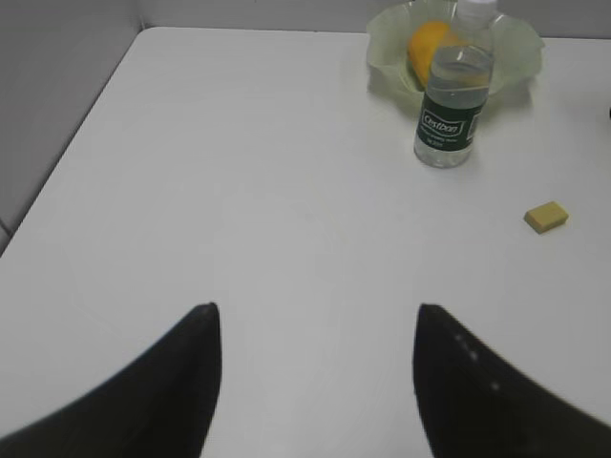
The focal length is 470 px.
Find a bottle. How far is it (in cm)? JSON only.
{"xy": [463, 61], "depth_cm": 41.6}
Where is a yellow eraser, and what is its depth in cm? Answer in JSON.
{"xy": [550, 215], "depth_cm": 43.5}
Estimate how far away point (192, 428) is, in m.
0.097
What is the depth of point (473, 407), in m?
0.082
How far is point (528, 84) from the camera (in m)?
0.594
